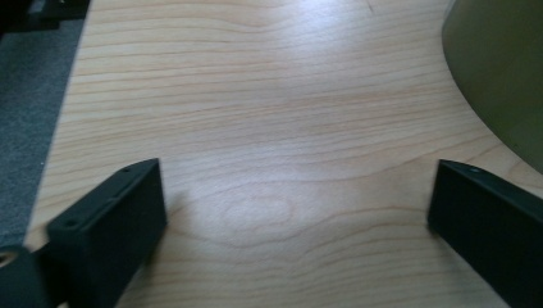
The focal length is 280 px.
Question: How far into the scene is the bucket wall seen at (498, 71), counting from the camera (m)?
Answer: 0.102

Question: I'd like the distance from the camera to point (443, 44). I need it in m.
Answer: 0.133

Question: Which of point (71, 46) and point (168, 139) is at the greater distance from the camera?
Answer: point (71, 46)

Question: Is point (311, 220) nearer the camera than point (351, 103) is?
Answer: yes

